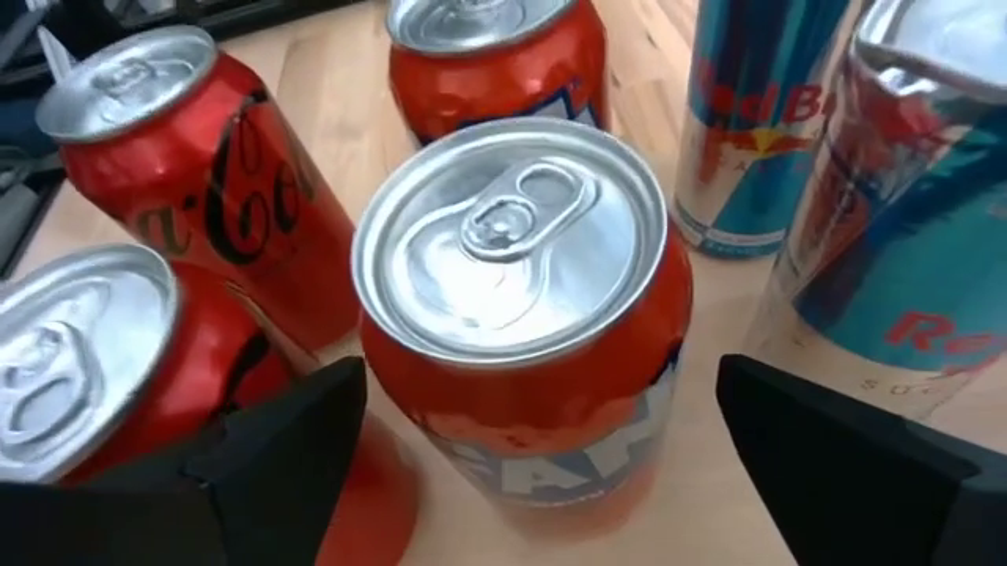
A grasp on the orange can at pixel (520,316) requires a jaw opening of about 0.062 metres.
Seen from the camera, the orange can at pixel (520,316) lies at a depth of 0.082 metres.
